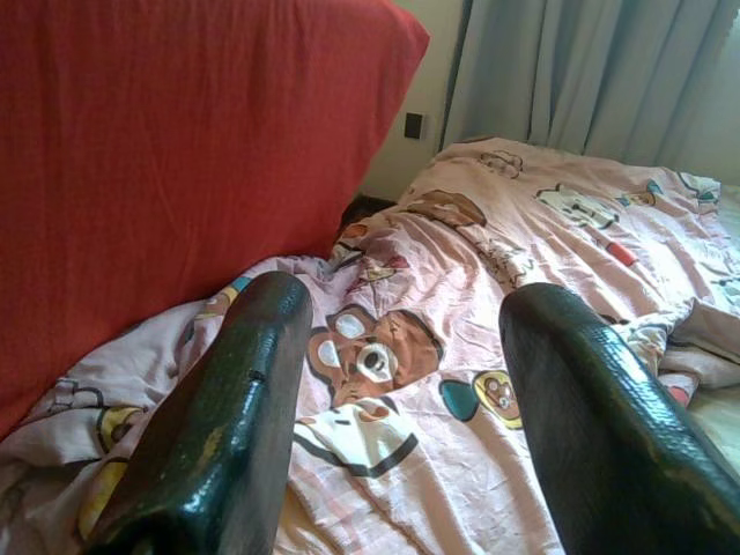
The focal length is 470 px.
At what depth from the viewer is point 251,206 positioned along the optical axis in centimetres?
53.1

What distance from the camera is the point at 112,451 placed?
1.275 feet

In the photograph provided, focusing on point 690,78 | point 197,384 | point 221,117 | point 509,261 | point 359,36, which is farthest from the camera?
point 690,78

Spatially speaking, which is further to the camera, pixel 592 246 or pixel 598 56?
pixel 598 56

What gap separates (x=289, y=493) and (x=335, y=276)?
0.440m

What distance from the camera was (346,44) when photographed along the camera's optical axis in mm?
503

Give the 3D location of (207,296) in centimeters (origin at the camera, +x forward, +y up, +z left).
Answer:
(58.8, -2.2, 20.4)

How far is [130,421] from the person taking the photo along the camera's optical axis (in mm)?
418

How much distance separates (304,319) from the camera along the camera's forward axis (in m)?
0.101

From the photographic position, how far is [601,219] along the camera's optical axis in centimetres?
99.9

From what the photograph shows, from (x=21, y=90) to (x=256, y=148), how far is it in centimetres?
22.8

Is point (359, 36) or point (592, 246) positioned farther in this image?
point (592, 246)

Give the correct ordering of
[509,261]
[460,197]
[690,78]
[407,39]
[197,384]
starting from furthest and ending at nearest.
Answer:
1. [690,78]
2. [460,197]
3. [509,261]
4. [407,39]
5. [197,384]

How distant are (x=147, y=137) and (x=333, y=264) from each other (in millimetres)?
529

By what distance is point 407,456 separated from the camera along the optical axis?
433 millimetres

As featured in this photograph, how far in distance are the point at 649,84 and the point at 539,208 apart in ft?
1.927

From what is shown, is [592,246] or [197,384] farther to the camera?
[592,246]

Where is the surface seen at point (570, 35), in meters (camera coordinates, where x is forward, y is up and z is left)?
(1.267, 0.659, -0.540)

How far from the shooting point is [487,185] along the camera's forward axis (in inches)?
42.62

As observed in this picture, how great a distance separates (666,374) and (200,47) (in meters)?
0.636

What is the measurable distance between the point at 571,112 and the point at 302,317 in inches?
57.77

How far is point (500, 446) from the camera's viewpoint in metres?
0.468

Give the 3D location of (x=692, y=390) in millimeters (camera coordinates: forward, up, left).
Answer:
(596, -142, -408)
